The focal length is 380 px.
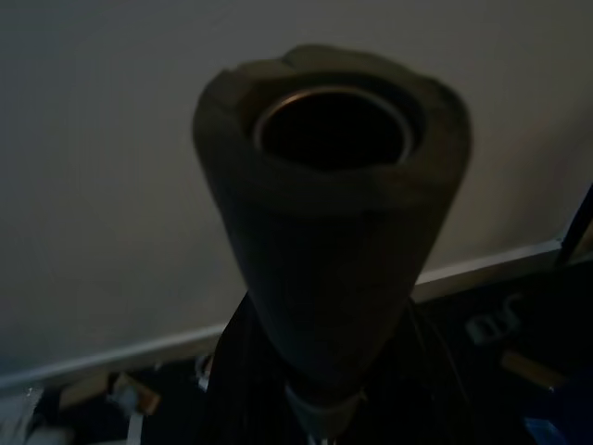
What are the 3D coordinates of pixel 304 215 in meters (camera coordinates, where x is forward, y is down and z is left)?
(0.047, -0.001, -0.001)

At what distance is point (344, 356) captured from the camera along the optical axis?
0.06 metres

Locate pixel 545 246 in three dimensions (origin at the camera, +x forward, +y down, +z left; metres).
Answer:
(0.809, 0.053, -0.529)

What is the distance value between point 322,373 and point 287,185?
0.04 metres

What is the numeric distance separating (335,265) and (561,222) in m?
0.91

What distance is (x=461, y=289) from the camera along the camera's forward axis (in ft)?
2.76

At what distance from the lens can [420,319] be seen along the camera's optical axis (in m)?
0.07

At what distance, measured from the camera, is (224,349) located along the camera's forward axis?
7.1 cm

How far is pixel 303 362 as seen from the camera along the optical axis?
6.5cm

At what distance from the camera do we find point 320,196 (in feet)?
0.15

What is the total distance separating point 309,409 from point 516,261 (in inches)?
33.83

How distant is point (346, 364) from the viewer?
0.214 ft

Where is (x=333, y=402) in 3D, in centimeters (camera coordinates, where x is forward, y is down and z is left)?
(7.6, 3.7, -0.7)

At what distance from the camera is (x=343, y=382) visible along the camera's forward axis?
0.07 m

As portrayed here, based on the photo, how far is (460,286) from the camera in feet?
2.73
